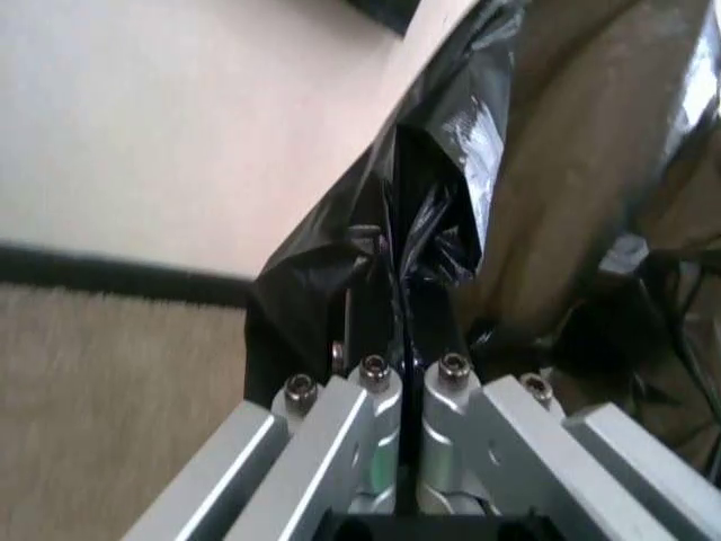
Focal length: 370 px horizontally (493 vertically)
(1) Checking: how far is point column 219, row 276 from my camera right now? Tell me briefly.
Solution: Depth: 0.580 meters.
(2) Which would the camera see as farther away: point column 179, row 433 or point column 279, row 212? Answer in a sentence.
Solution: That would be point column 279, row 212.
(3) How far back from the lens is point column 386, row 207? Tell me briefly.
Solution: Approximately 0.121 meters.
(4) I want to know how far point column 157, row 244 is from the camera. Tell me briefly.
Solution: About 0.508 meters from the camera.
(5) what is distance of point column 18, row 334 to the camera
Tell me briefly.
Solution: Roughly 0.429 meters.
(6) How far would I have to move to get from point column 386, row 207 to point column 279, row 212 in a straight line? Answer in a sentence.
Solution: It comes to 0.457 meters.
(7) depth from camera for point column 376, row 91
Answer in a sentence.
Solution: I'd estimate 0.500 meters.
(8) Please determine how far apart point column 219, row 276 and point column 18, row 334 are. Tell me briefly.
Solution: 0.241 meters
